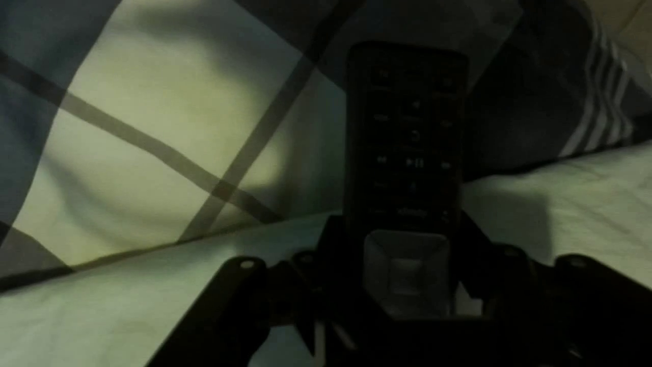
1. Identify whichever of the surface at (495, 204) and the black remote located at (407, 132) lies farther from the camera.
The surface at (495, 204) is the farther one.
